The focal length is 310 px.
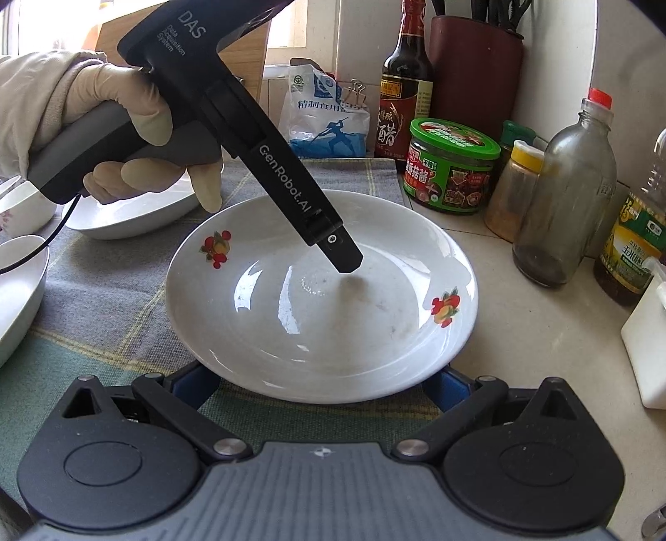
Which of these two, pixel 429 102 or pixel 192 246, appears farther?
pixel 429 102

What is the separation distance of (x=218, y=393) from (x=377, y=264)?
124mm

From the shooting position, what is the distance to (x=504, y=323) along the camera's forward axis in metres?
0.19

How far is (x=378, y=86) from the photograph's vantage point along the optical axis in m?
0.36

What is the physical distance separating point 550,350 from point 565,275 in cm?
8.1

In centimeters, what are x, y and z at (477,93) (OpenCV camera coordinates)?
(19.9, -23.9, 30.8)

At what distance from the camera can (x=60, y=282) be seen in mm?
200

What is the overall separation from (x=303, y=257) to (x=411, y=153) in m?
0.19

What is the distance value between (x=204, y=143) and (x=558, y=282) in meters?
0.29

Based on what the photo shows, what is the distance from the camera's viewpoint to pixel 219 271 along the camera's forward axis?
180mm

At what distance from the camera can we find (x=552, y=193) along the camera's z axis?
0.623ft

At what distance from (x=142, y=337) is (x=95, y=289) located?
0.254ft

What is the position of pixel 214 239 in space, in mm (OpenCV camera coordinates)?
(-67, -26, 184)

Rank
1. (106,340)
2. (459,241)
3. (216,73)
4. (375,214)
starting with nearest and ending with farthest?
(216,73), (106,340), (375,214), (459,241)

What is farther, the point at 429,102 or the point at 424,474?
the point at 429,102

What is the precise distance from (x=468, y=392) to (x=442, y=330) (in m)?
0.06

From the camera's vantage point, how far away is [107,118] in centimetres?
11.9

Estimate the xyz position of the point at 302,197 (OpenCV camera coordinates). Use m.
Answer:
(-0.009, -0.037, 0.135)

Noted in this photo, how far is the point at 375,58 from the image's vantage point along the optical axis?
385 mm

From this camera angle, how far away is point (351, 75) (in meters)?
0.41

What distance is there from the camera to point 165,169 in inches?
6.05

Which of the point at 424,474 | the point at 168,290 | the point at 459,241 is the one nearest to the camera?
the point at 424,474

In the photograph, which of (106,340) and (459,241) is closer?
(106,340)
